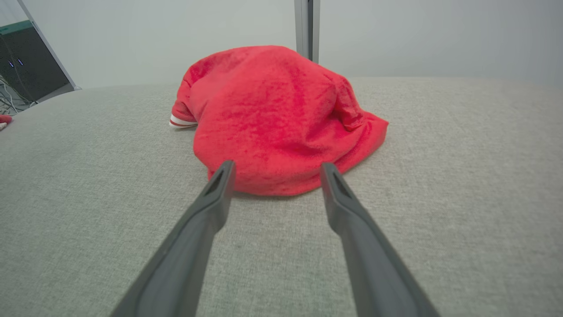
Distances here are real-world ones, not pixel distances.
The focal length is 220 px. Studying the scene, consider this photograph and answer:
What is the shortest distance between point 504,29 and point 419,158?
0.59 m

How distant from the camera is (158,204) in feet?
0.59

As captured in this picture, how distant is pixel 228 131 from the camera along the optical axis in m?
0.16

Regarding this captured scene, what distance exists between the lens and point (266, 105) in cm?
17.1

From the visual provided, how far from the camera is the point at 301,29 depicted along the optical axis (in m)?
0.60

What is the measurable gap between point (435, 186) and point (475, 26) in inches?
23.17

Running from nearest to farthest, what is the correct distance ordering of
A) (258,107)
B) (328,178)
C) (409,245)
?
(328,178)
(409,245)
(258,107)

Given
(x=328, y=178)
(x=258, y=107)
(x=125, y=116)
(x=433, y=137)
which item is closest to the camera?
(x=328, y=178)

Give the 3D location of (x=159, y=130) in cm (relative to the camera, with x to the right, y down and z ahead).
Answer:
(-15.3, -3.3, 27.1)

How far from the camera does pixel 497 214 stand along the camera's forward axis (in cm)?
14.7

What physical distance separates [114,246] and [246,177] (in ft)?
0.37

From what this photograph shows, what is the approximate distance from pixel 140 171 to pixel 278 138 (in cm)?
14.9

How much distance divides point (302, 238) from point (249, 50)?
0.17 m

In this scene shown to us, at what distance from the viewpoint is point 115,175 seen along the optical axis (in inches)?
8.45

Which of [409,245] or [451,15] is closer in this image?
[409,245]

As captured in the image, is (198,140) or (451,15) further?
(451,15)

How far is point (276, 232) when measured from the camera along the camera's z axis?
0.15 m

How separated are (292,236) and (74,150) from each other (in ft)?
0.96

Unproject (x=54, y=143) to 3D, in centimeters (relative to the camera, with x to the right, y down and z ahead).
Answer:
(-31.0, -1.7, 28.2)

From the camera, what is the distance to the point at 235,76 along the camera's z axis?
18.3 centimetres

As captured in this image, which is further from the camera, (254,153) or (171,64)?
(171,64)

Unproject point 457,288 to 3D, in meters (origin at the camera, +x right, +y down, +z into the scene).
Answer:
(0.102, 0.076, 0.119)

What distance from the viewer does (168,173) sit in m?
0.21
